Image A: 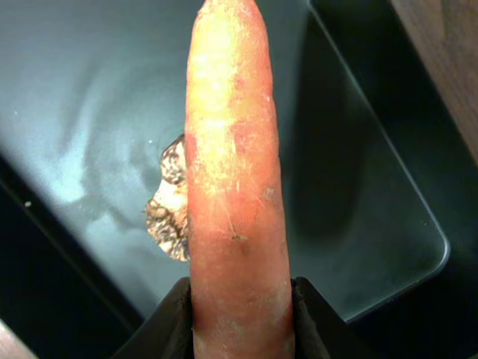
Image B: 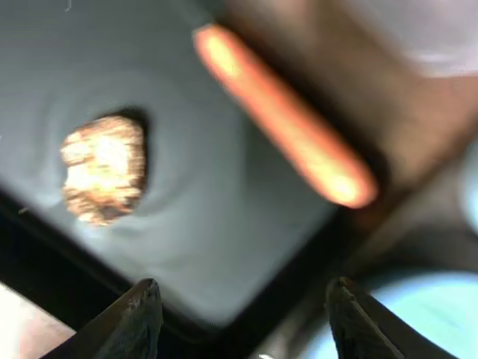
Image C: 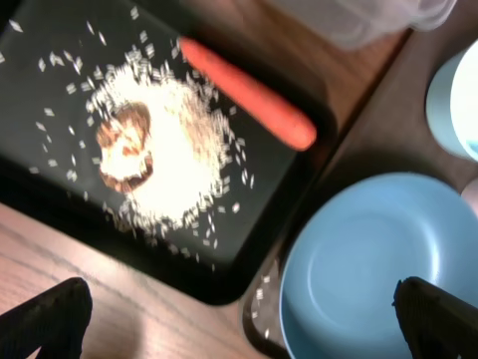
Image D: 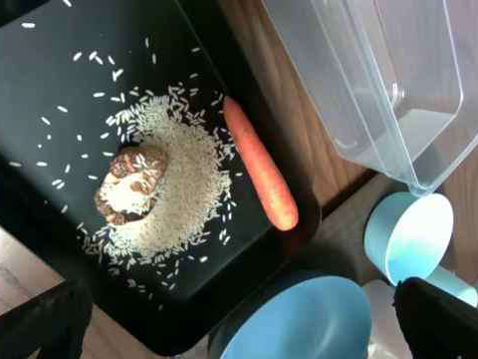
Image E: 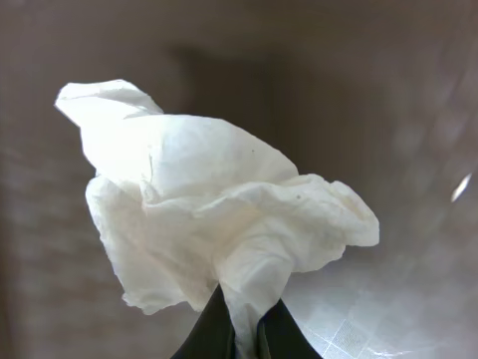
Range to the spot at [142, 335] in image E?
0.159 m from the camera.

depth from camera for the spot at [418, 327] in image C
I'd say 0.085 m.

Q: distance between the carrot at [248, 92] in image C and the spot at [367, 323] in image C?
Approximately 0.256 m.

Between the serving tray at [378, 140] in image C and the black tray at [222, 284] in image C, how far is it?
About 0.198 m.

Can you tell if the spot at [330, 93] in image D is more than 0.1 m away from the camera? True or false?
true

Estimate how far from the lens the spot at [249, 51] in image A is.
Around 0.081 m.

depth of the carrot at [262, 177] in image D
It's 0.284 m away.

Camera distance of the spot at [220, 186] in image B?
The spot at [220, 186] in image B sits about 0.210 m away.

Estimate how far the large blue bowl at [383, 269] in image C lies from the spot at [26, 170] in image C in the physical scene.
About 0.335 m, straight-line.

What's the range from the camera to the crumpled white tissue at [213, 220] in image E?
Approximately 0.091 m.

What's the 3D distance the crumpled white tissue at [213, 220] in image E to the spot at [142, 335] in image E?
Just about 0.103 m.

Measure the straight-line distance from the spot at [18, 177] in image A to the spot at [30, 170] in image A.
It comes to 0.008 m.

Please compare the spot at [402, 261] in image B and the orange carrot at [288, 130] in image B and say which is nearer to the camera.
That would be the orange carrot at [288, 130] in image B.

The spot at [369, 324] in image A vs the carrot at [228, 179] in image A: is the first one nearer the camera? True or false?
false

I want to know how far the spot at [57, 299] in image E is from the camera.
0.165 m.

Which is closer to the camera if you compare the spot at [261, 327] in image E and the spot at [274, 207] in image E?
The spot at [261, 327] in image E, I think.

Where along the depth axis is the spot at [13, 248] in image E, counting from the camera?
Somewhere near 0.170 m.

